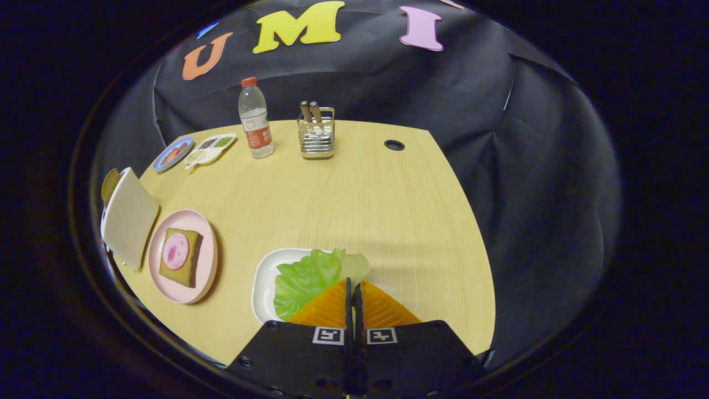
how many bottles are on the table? There is one bottle on the table.
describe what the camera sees A gripper with orange fingers reaches over a light wood table set with plates and dishes of food, a bottle and a metal wire basket, with black cloth and colorful letters behind.
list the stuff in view Gripper, table, bottle, wire basket, pink plate, bread-like slice, green leaves, white dish, divided dish, blue plate, colorful letters, black cloth
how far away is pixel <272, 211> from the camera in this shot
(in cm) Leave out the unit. 27.5
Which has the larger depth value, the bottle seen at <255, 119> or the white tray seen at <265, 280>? bottle
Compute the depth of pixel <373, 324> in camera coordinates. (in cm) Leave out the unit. 7.3
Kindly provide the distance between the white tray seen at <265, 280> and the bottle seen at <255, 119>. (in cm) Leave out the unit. 34.6
